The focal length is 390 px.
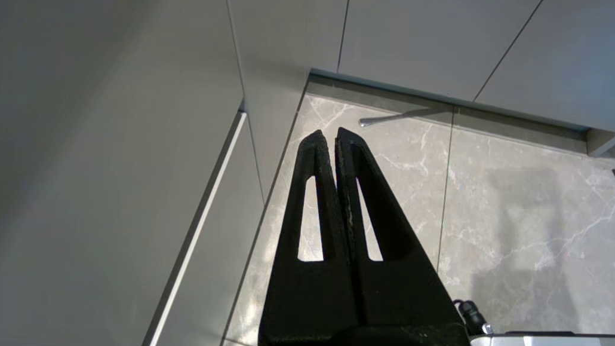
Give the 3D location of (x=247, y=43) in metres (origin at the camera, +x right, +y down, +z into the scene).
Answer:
(-0.060, -0.128, 0.379)

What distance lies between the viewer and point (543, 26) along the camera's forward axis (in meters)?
0.664

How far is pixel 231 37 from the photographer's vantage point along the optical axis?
333 millimetres

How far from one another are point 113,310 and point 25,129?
0.144m

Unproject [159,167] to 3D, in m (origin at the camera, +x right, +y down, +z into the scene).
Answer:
(-0.100, -0.004, 0.259)

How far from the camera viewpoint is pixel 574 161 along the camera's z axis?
917mm

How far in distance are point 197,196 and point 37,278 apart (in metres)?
0.180

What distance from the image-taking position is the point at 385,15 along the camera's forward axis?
714mm

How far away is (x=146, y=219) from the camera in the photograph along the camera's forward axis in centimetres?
25.9

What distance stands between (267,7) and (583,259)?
82.1cm

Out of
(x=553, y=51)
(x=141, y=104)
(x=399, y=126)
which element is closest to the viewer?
(x=141, y=104)

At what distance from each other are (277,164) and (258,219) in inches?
4.89

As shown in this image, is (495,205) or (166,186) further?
(495,205)

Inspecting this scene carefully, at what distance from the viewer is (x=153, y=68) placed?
0.220 metres

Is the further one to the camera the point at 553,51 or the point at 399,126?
the point at 399,126

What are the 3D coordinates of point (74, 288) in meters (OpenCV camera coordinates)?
(-0.121, 0.060, 0.198)

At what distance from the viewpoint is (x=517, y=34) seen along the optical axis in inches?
27.05

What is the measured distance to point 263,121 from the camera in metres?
0.530

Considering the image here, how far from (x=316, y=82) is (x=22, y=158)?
872 mm

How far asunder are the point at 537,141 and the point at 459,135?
0.185 m

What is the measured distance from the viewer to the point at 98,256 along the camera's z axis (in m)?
0.212

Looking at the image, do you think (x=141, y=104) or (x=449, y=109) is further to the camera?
(x=449, y=109)

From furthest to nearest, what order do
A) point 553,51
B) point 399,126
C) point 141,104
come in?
1. point 399,126
2. point 553,51
3. point 141,104
